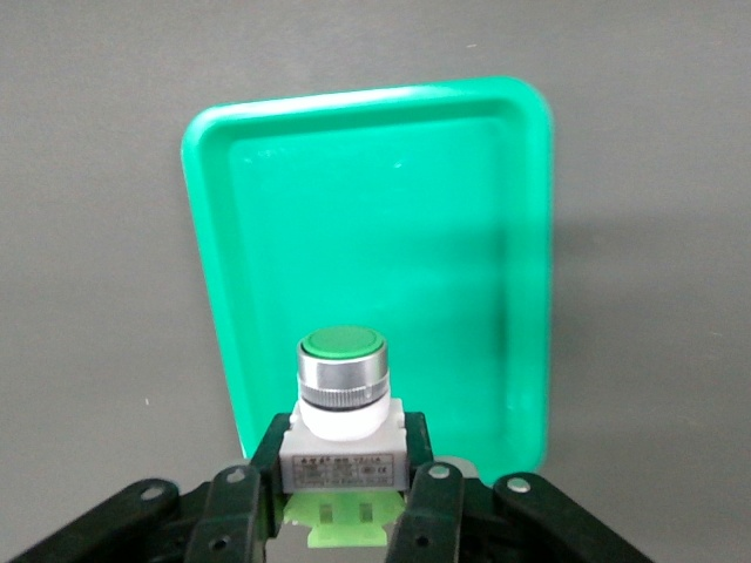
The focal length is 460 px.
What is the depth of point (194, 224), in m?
0.345
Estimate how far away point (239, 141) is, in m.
0.348
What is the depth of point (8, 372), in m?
0.426
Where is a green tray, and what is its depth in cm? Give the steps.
Pixel: (387, 210)
Endpoints: (207, 278), (549, 278)
Span in the image = 549 - 207 = 342 px
Actual span ≈ 26.3 cm
Distance = focal length * actual span / span in the image = 460 * 26.3 / 342 = 35.4 cm
